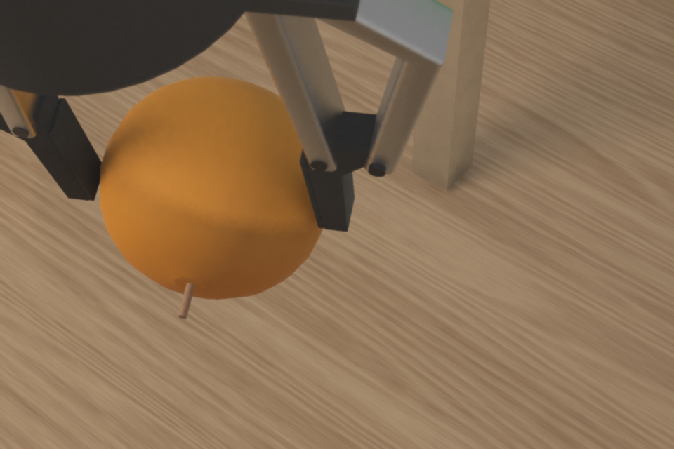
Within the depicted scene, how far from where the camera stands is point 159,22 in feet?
0.758

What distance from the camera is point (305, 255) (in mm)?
365

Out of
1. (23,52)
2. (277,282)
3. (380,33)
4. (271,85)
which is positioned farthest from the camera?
(271,85)

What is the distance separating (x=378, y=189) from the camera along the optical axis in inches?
66.85

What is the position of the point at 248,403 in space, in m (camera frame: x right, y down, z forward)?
(-0.105, 0.214, 1.479)

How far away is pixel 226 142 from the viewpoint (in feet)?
1.114

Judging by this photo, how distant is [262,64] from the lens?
73.32 inches

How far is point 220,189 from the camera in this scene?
13.28 inches

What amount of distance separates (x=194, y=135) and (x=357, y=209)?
133.7 centimetres

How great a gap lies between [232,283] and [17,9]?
14.9 centimetres

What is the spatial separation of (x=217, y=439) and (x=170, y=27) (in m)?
1.252

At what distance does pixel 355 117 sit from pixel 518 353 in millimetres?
1239

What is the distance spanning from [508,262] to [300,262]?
127.0 centimetres

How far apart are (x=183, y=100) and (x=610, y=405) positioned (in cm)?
121.0

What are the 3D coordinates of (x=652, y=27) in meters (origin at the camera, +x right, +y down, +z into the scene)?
(0.488, -0.304, 1.909)

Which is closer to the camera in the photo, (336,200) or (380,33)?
(380,33)

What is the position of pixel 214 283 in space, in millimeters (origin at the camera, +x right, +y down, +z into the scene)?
(-35, 17, 355)

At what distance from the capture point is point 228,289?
359 mm

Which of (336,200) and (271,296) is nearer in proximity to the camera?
(336,200)

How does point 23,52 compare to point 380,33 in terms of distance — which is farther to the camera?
point 380,33

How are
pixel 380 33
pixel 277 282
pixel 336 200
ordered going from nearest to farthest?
pixel 380 33 < pixel 336 200 < pixel 277 282

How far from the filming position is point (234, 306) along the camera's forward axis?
5.157ft

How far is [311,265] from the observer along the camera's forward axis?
1613 millimetres
